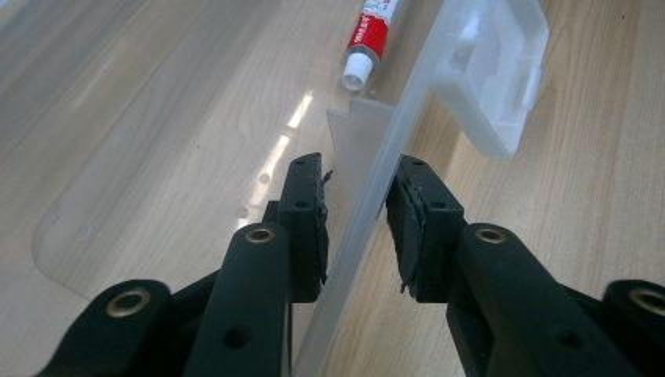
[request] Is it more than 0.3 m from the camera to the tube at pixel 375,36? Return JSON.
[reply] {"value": false}
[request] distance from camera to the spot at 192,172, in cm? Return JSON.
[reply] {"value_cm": 19.5}
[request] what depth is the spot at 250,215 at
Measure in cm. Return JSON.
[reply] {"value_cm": 18.2}
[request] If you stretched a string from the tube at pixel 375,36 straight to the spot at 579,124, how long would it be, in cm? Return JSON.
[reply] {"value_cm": 12.3}
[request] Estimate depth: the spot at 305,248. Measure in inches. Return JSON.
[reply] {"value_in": 3.2}
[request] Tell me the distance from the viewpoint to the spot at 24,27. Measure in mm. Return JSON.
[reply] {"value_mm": 251}
